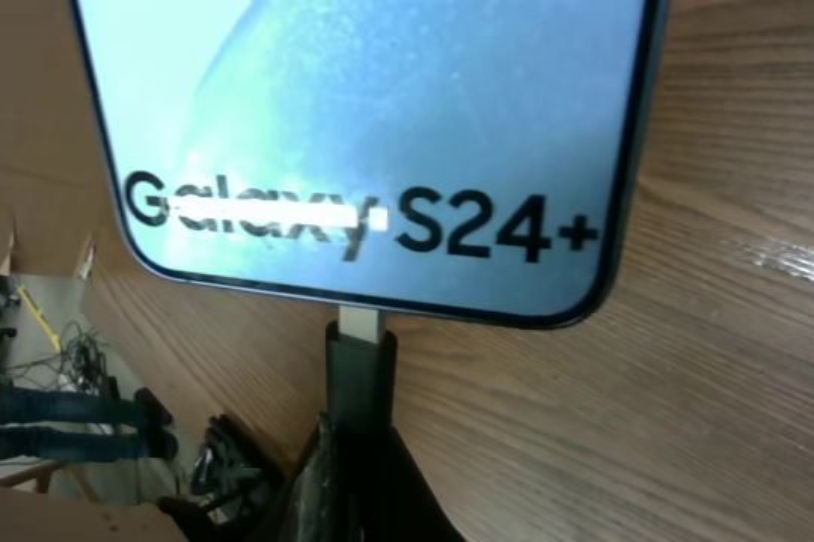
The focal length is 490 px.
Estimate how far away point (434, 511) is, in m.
0.06
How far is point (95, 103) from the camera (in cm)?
7.3
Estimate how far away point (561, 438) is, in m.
0.33
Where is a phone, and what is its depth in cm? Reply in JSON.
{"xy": [371, 149], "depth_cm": 6.2}
